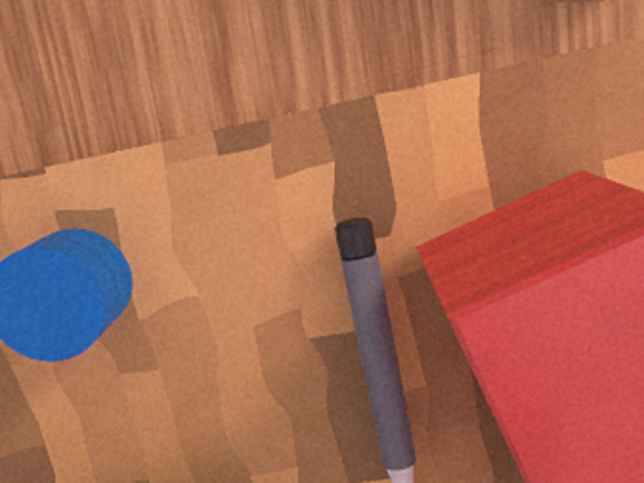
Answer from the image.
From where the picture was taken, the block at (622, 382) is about 5.5 inches away.
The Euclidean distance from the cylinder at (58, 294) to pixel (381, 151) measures 3.7 inches.
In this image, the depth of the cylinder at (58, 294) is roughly 7.1 inches.
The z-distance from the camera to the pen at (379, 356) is 7.7 inches.
